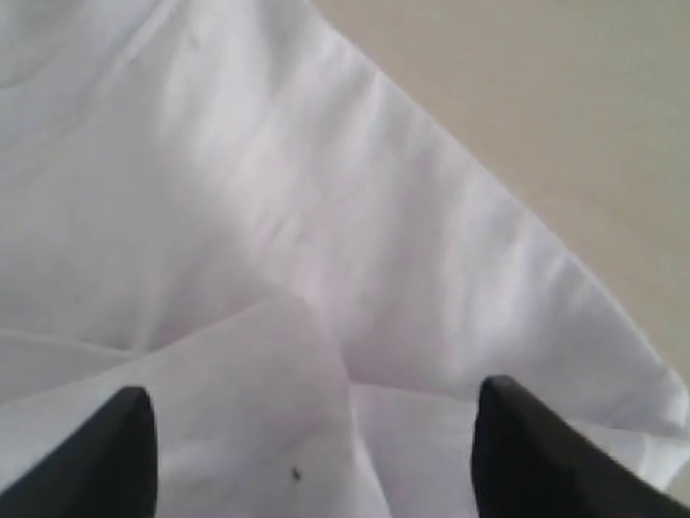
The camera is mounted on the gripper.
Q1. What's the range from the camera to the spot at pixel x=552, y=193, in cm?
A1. 16.1 centimetres.

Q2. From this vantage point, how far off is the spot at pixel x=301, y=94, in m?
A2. 0.163 metres.

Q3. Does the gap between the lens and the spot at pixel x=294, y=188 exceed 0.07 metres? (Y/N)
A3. Y.

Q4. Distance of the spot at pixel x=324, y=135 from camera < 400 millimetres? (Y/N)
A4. Y.

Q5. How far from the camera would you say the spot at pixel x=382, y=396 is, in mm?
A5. 147 millimetres.

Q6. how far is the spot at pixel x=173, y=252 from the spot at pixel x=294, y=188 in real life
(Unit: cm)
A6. 3.2 centimetres.

